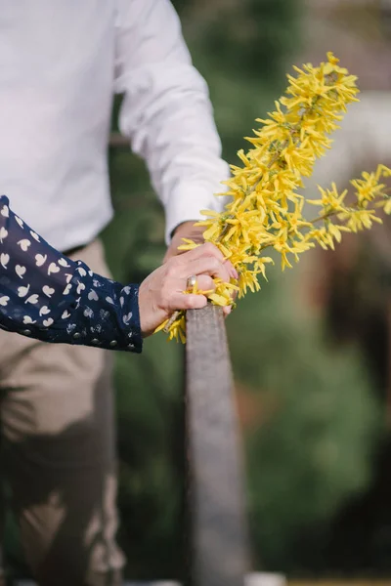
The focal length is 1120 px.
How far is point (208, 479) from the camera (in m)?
0.981
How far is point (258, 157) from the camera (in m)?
1.288
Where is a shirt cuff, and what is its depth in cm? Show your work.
Pixel: (191, 205)
Edges: (165, 220), (225, 186)
Apparent size = sqrt((225 - 165)^2 + (220 - 186)^2) = 69 px
Physical size: about 9.5 cm
Distance from the camera = focal length * physical size / apparent size = 1120 * 9.5 / 69 = 154.2 cm
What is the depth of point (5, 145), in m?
1.573
